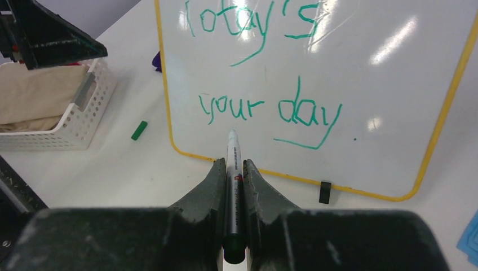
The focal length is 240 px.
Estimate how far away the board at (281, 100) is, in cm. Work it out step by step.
Physical span ≈ 34.6 cm
Edges: (166, 100), (451, 100)
Span in the image = 451 - 166 = 285 px
Distance from the camera = focal length · physical span / span in the image = 240 · 34.6 / 285 = 29.1 cm
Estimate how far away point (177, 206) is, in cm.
8.1
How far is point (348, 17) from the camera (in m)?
0.244
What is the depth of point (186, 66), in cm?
33.6
